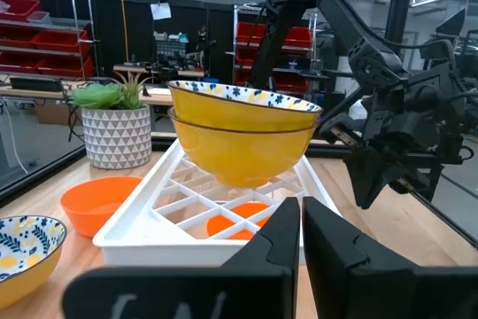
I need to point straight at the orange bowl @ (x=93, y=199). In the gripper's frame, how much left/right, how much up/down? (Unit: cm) left: 28.8; down: 14.5
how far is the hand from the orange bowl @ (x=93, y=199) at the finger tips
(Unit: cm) 43.2
